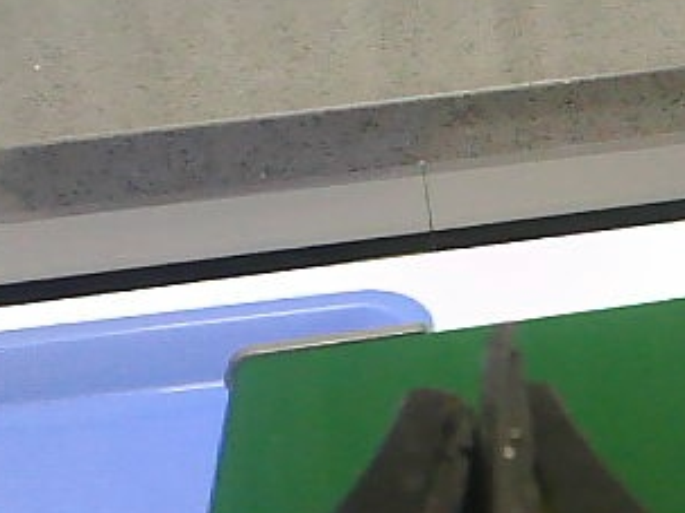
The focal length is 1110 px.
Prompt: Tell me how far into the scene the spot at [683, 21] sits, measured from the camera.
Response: 24.7 inches

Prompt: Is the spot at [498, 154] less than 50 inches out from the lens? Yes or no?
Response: yes

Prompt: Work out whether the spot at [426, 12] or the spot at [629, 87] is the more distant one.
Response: the spot at [426, 12]

